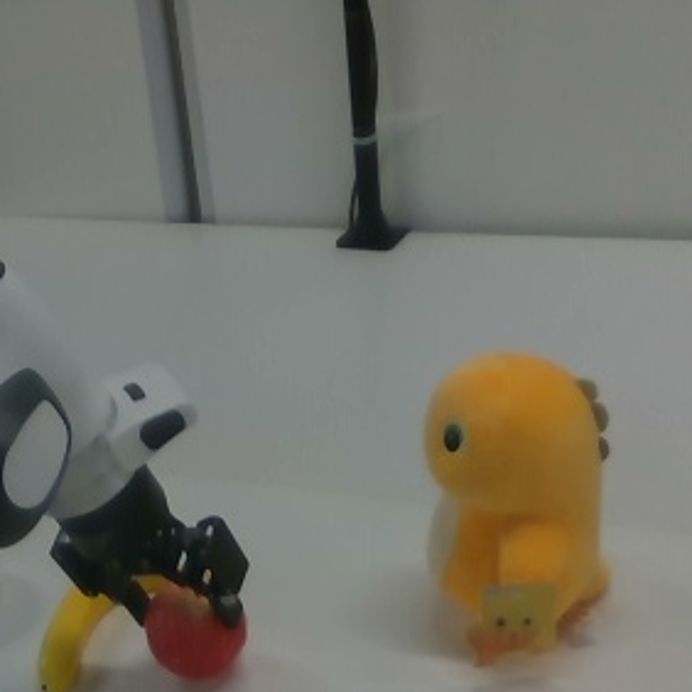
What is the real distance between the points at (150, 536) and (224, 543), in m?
0.056
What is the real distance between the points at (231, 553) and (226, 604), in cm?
5.3
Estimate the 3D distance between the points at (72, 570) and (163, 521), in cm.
10.7
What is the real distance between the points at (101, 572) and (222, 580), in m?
0.117
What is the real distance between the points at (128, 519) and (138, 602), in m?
0.145
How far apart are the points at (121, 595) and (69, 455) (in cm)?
19.5
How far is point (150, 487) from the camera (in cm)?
103.3
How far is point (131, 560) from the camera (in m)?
1.081
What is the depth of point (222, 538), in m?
1.050
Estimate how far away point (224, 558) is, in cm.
105.2
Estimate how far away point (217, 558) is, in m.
1.043
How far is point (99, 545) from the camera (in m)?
1.031
